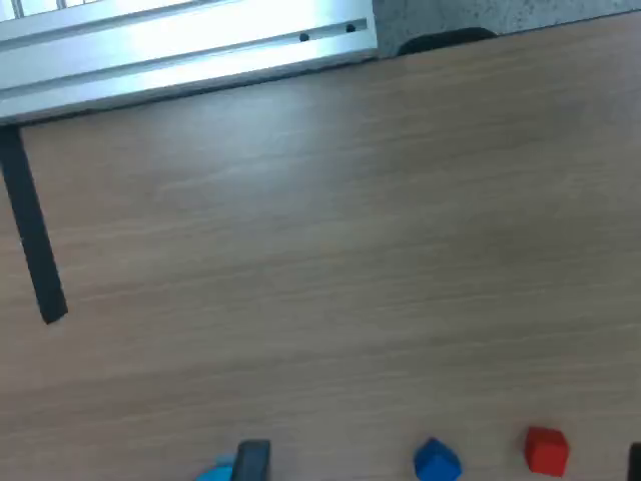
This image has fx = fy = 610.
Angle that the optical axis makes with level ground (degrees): 77 degrees
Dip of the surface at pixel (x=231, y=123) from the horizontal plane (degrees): 0 degrees
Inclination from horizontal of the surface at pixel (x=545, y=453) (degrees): 6 degrees
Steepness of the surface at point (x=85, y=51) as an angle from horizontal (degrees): 1 degree
